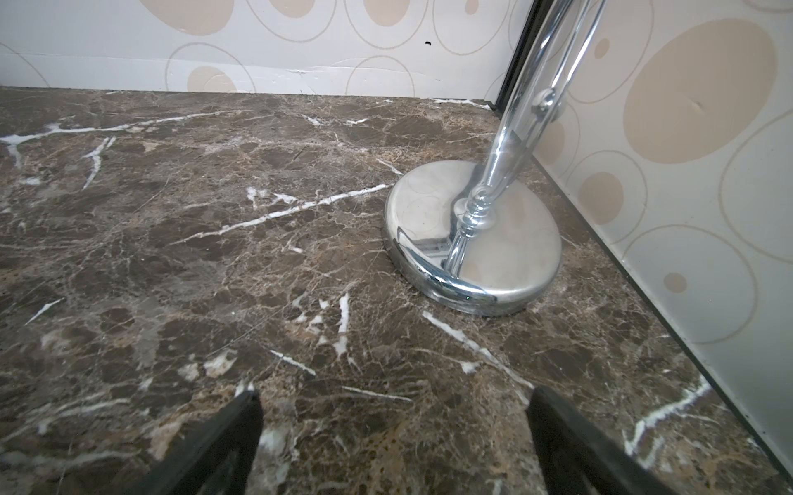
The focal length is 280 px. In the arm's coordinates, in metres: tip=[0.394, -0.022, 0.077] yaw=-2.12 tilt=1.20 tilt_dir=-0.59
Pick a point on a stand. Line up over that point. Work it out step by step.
Stand: pixel (506, 258)
Spot straight below the gripper: (382, 440)
Gap right in the picture ≈ 0.085 m
Gap up in the picture ≈ 0.105 m
Picture right, in the arm's axes = (cos(yaw), sin(yaw)) = (cos(-2.12), sin(-2.12)) = (-0.522, -0.853)
Picture up, in the arm's axes = (-sin(yaw), cos(yaw)) = (0.853, -0.522)
Move = gap right × picture right + gap up × picture up = 0.085 × (-0.522, -0.853) + 0.105 × (0.853, -0.522) = (0.045, -0.127) m
New position = tip + move = (0.394, -0.022) + (0.045, -0.127) = (0.439, -0.149) m
Distance to move = √(0.045² + (-0.127)²) = 0.135 m
Lined up already (within 0.02 m)? 0.135 ≥ 0.02, so no
